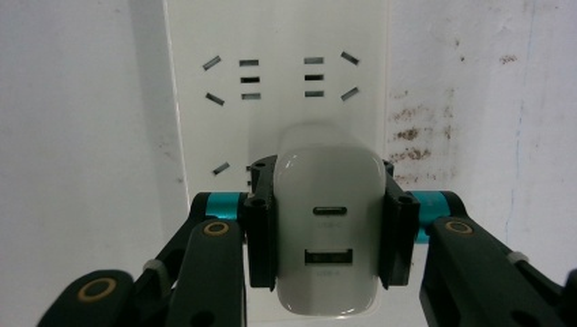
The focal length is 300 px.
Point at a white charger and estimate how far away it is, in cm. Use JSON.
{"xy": [330, 172], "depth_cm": 7.9}
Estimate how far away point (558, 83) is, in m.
0.150
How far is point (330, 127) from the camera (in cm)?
12.0
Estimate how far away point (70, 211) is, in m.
0.154
